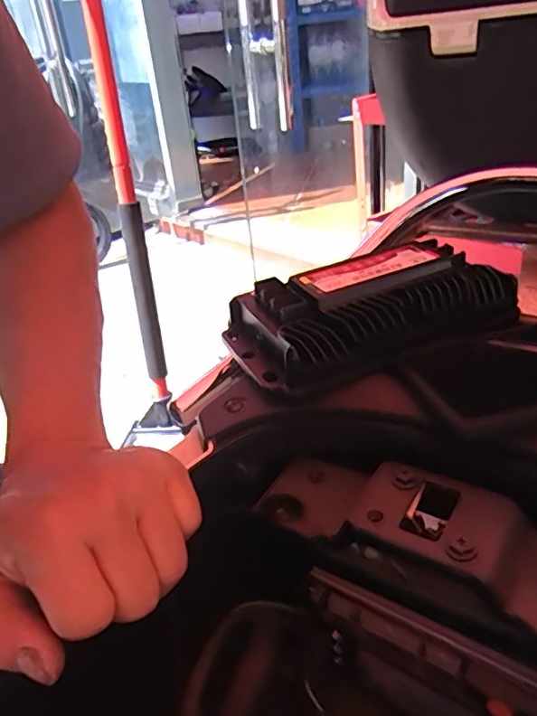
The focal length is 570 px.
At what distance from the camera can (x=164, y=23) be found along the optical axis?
2.533 meters

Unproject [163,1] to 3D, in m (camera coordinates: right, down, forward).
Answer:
(-0.458, -1.551, 2.497)

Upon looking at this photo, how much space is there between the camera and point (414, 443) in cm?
29.1

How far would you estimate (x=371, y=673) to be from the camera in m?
0.345

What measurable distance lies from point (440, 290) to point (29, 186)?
0.248 meters

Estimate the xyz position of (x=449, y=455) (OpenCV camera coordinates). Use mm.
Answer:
(89, 48, 281)

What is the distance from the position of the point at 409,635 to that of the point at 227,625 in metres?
0.117

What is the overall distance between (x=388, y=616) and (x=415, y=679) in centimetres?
3.5

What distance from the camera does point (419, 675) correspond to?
312 mm

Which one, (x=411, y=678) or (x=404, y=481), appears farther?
(x=411, y=678)

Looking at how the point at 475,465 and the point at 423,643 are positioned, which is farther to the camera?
the point at 423,643

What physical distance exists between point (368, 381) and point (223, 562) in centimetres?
17.8

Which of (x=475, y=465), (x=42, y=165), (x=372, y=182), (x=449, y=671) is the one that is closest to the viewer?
(x=475, y=465)

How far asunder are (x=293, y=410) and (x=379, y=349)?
0.058 metres

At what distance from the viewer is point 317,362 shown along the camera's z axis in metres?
0.308

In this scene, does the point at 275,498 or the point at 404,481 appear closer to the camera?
the point at 404,481

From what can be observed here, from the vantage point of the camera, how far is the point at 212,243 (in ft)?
8.383

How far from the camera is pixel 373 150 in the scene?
143.7 cm

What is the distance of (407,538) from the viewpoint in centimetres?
26.0

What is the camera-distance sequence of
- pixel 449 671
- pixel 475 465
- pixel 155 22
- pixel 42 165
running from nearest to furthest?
pixel 475 465
pixel 449 671
pixel 42 165
pixel 155 22

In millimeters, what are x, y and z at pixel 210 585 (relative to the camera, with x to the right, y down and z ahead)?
(-40, 157, 396)

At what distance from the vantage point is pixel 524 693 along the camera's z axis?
279mm

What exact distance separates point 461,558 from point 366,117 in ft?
4.166
